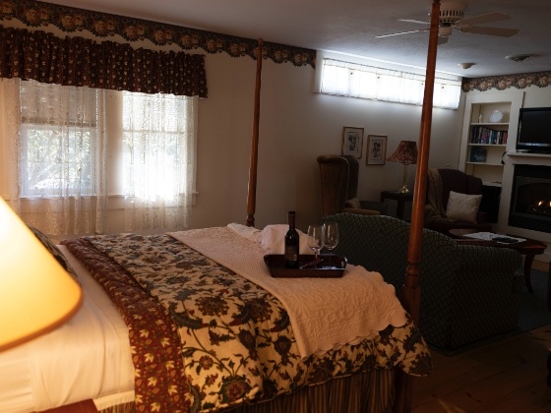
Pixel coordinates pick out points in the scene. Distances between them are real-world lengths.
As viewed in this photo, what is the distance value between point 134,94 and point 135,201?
3.40ft

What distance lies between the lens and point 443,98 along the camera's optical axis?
7.18 m

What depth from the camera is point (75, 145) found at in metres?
4.30

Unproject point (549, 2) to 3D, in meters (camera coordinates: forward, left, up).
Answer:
(3.58, -1.98, 1.48)

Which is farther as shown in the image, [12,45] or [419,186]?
[12,45]

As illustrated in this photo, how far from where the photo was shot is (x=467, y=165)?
302 inches

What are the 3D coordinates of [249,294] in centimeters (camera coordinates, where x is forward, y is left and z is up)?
(206, 11, -38)

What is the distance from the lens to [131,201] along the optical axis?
4705 millimetres

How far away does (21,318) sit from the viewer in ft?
1.92

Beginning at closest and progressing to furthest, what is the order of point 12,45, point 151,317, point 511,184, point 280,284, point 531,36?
point 151,317 → point 280,284 → point 12,45 → point 531,36 → point 511,184

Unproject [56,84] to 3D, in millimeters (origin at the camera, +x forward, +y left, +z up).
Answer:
(4103, 1912, 1070)

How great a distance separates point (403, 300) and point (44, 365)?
1.64 m

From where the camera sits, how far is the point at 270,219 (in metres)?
5.77

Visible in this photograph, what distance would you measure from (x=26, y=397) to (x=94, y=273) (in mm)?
808

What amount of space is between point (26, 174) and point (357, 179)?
3.79 m

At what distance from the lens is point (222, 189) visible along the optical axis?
5321mm

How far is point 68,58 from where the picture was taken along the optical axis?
13.5 feet

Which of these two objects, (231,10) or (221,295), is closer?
(221,295)

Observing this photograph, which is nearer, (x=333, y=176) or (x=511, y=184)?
(x=333, y=176)

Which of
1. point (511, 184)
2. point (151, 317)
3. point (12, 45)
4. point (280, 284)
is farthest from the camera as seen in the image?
point (511, 184)

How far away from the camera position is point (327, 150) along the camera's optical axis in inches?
241

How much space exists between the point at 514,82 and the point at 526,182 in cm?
142

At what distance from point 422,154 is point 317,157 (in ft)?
12.2
